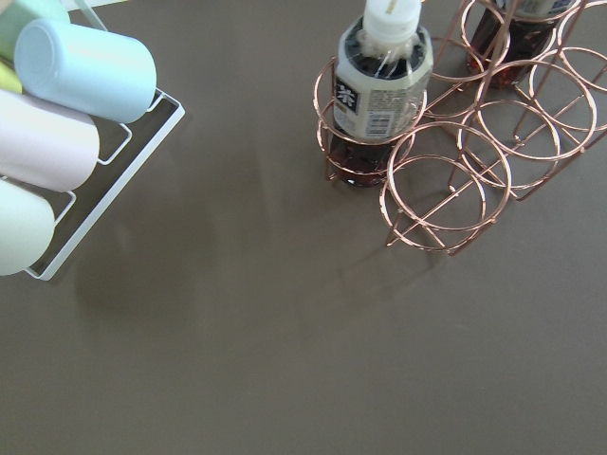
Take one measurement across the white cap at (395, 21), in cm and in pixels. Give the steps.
Physical span ≈ 3.1 cm
Edges: (363, 21), (418, 21)
Apparent span = 418 - 363 = 55 px
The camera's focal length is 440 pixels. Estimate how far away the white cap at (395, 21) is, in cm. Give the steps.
Depth = focal length * physical span / apparent span = 440 * 3.1 / 55 = 24.8 cm
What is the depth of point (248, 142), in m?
0.465
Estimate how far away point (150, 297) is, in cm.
42.5
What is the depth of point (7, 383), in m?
0.410
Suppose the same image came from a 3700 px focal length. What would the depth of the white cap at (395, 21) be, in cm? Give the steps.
Depth = focal length * physical span / apparent span = 3700 * 3.1 / 55 = 208.5 cm
